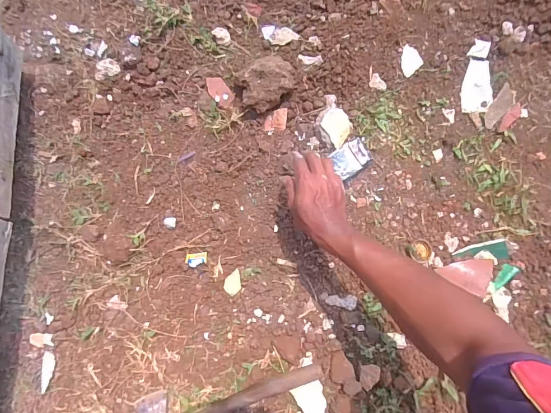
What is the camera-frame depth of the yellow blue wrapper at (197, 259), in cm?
61.6
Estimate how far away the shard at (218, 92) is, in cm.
67.6
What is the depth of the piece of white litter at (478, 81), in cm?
68.4
